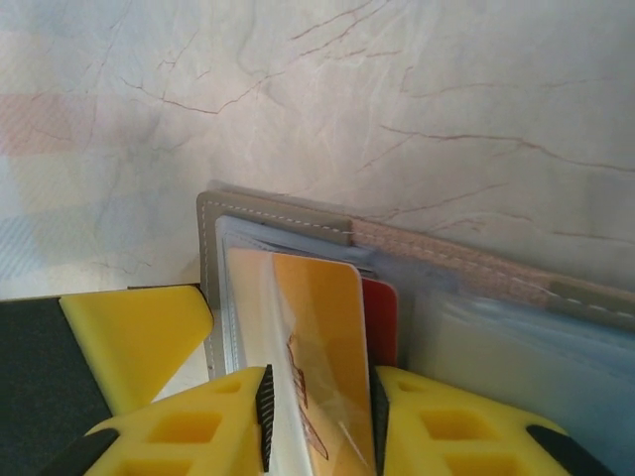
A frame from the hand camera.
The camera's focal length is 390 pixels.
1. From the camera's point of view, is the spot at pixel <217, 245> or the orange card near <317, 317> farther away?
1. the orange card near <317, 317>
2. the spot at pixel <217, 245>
2. the spot at pixel <217, 245>
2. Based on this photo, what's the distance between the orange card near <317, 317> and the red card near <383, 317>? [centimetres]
1.5 cm.
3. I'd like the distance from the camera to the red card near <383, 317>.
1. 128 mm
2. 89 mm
2. 89 mm
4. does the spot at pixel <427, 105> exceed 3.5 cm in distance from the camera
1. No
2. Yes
2. Yes
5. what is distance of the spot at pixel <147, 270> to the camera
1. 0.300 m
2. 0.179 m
2. 0.179 m
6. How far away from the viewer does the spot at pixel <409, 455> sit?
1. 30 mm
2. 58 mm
2. 58 mm
